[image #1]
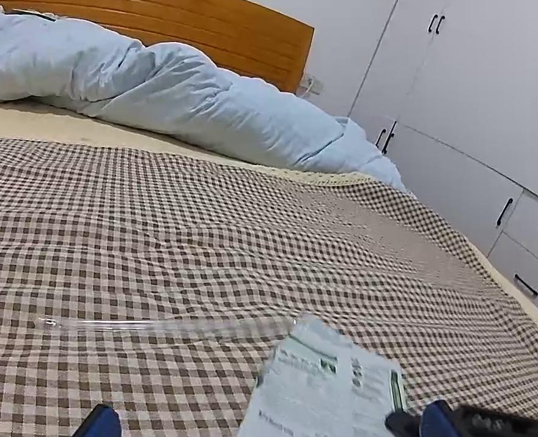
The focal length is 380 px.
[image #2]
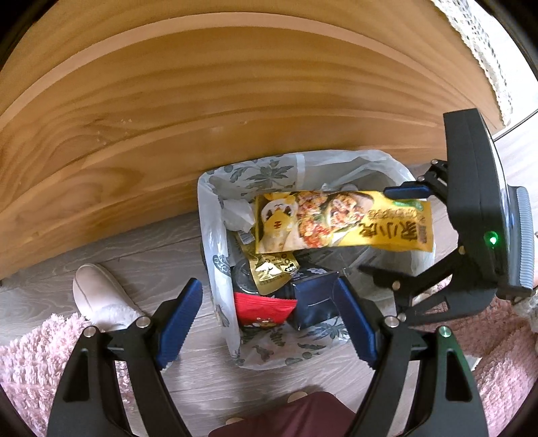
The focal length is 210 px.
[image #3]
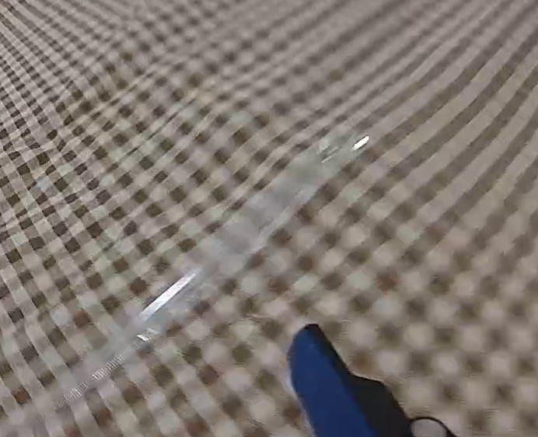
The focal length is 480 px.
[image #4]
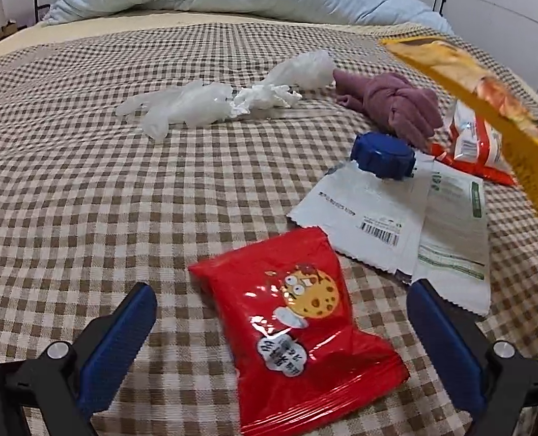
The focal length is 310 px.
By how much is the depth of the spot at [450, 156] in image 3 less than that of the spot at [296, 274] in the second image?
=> 36 millimeters
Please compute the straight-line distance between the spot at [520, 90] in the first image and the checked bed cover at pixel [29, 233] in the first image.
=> 1682 millimeters
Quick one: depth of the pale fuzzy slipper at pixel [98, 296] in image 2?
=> 235 millimeters
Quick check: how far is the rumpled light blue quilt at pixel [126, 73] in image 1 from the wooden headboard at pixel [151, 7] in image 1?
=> 1031 millimeters
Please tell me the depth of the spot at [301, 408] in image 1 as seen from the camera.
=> 217 millimeters
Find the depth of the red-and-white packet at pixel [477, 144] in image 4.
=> 258 millimeters
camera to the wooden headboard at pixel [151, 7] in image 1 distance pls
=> 1551 millimeters
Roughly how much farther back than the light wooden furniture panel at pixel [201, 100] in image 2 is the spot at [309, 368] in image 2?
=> 237 millimeters
